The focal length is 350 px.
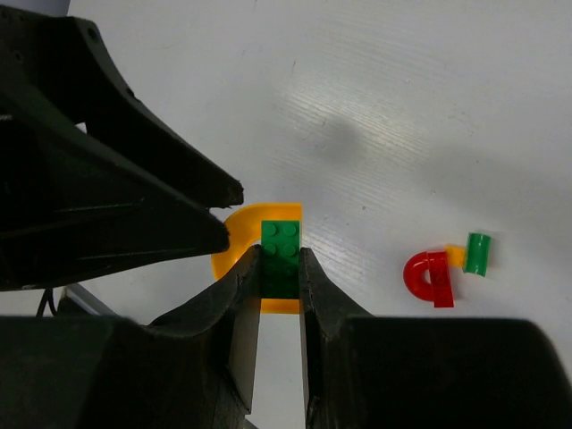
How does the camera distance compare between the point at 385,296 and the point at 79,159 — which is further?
the point at 385,296

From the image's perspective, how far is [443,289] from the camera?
0.296 m

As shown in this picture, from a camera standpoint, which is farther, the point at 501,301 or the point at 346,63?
the point at 346,63

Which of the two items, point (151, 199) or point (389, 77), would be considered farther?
point (389, 77)

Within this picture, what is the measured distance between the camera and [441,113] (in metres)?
0.306

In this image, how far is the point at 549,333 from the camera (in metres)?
0.282

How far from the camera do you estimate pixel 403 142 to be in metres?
0.320

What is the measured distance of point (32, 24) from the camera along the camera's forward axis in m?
0.152

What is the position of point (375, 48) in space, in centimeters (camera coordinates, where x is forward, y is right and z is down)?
(32.5, 7.7, -15.3)

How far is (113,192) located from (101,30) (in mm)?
454

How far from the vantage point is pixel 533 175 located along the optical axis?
0.281 meters

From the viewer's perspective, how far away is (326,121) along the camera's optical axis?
0.348 metres

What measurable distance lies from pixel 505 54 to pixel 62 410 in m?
0.352

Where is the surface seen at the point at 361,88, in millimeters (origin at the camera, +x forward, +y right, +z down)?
(333, 65, -118)

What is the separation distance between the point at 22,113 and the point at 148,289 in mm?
384

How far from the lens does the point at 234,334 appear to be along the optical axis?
62 millimetres

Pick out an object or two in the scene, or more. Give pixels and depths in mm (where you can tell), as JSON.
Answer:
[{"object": "smooth orange quarter-ring", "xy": [239, 228]}, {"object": "glossy green studded brick", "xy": [281, 239], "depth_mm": 143}]

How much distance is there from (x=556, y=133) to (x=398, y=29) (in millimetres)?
159
